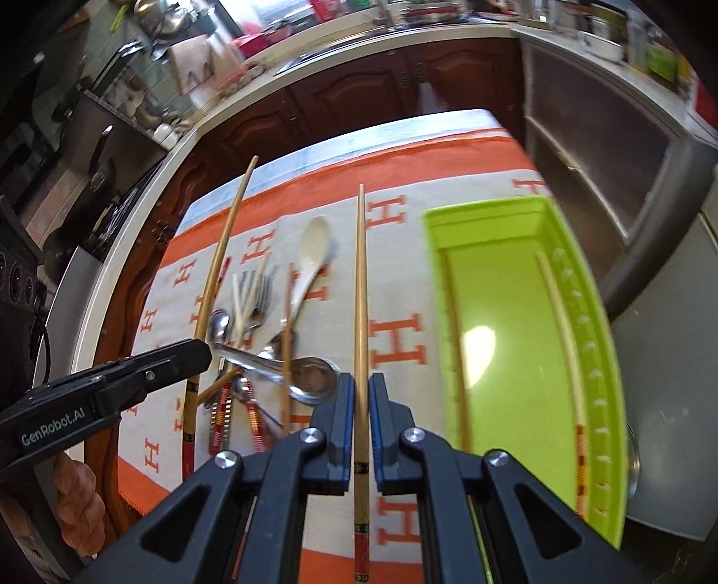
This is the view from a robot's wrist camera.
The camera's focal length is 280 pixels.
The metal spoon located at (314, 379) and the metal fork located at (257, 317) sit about 10.5cm from each other.
